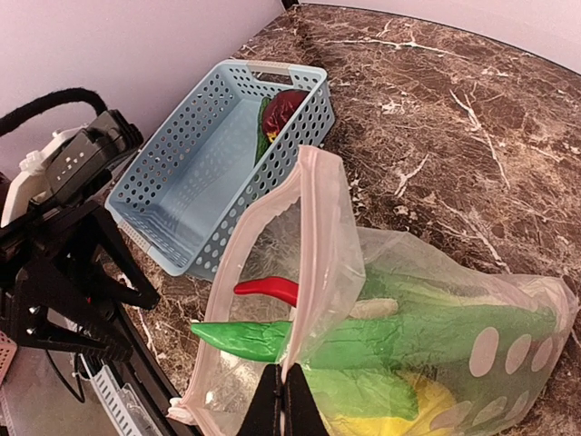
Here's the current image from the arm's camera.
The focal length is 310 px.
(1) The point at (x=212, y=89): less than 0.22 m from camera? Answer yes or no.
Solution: no
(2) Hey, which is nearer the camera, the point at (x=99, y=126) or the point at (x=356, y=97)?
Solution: The point at (x=99, y=126) is closer.
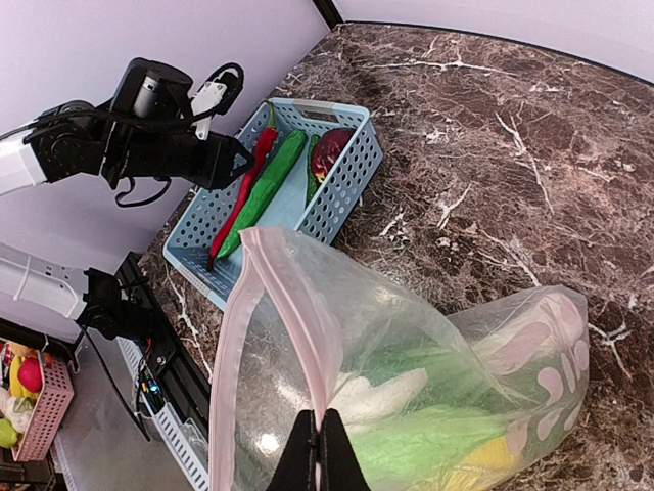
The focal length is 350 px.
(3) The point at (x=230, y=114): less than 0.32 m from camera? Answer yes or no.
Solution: no
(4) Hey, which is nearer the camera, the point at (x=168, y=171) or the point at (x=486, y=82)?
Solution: The point at (x=168, y=171) is closer.
